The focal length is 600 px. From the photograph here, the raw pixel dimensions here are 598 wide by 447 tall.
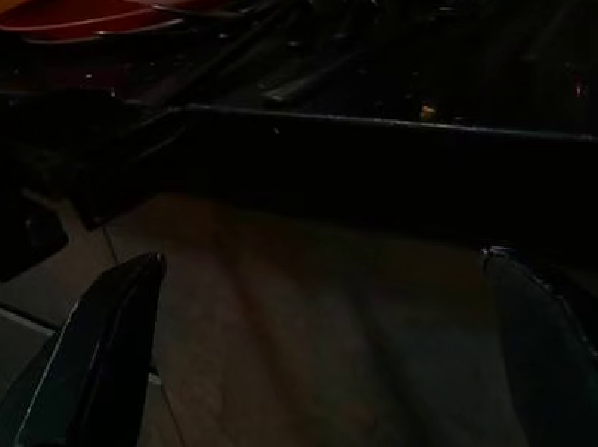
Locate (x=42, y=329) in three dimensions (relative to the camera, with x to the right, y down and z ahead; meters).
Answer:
(-0.244, 0.100, 0.568)

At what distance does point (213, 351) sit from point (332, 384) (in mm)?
96

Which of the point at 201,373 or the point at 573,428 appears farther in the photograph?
the point at 201,373

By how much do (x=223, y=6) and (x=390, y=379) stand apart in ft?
0.892

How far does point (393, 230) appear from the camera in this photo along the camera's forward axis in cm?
27.9

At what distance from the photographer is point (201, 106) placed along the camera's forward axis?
0.274 metres

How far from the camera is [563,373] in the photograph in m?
0.083

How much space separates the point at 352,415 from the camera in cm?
37.2

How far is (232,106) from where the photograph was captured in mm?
266

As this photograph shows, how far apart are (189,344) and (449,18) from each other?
278 mm

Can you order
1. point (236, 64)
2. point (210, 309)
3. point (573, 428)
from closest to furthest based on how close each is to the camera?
point (573, 428)
point (236, 64)
point (210, 309)

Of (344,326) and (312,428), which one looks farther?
(312,428)

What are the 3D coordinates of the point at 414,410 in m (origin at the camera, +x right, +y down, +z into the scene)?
(0.063, 0.102, 0.339)

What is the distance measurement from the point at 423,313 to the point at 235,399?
0.192m

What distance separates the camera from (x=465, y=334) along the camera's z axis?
292 millimetres

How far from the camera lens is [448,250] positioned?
10.64 inches

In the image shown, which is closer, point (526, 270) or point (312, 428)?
point (526, 270)

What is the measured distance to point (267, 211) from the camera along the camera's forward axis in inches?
12.37

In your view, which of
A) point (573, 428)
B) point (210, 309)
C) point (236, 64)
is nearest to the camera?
point (573, 428)

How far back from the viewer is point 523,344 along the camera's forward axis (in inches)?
3.76

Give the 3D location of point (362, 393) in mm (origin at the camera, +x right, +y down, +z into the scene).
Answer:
(36, 97, 356)

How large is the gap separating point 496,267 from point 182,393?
411 millimetres

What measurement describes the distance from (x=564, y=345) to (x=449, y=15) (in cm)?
28.8
